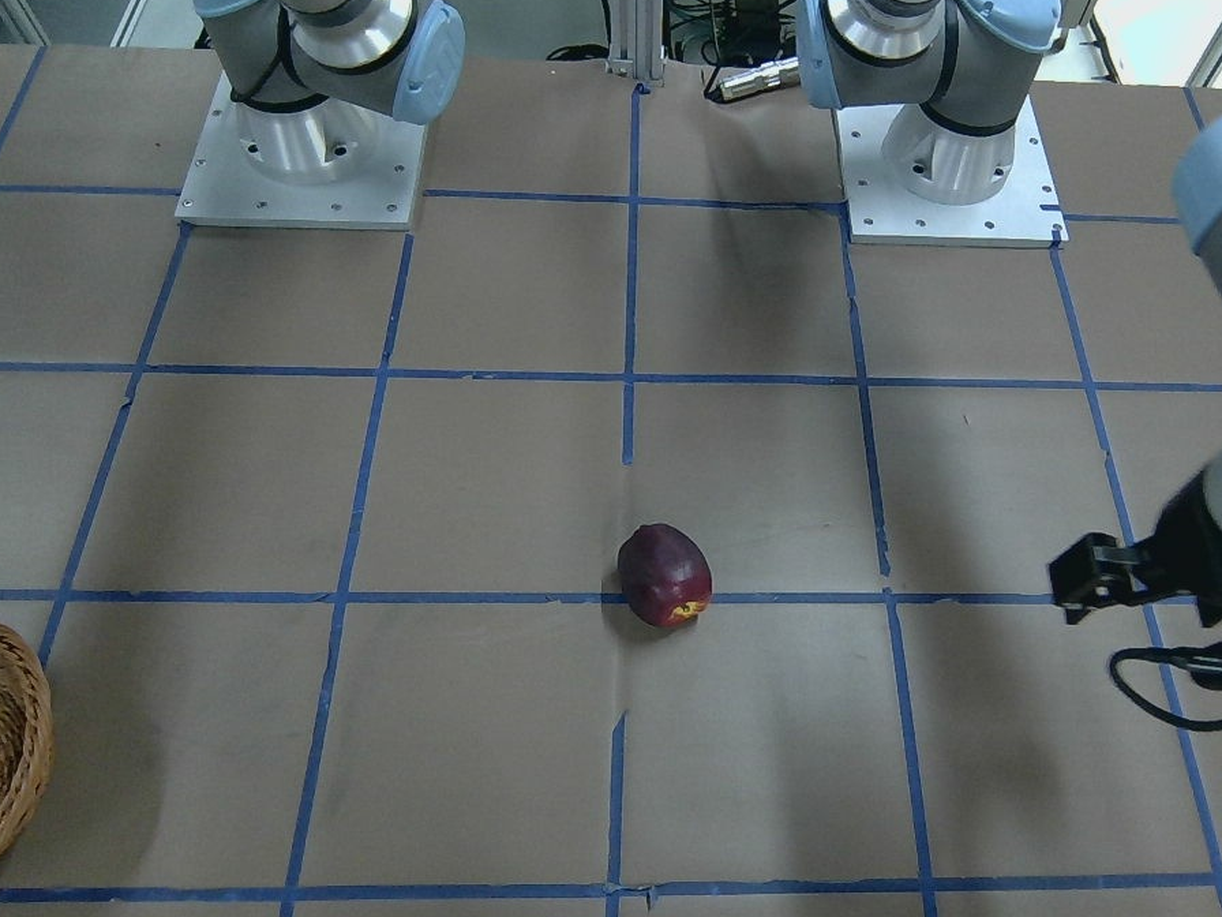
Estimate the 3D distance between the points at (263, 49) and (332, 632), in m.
0.561
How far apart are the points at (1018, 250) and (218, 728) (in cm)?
93.7
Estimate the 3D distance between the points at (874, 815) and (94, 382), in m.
0.842
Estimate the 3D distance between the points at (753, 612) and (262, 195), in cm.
71.2
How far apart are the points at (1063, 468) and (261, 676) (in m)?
0.762
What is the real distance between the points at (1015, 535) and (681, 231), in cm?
49.1
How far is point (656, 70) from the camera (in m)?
1.182
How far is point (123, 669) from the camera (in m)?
0.801
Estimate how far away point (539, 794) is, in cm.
76.6
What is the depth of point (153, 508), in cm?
87.4
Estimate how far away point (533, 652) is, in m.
0.825
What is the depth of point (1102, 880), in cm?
75.1
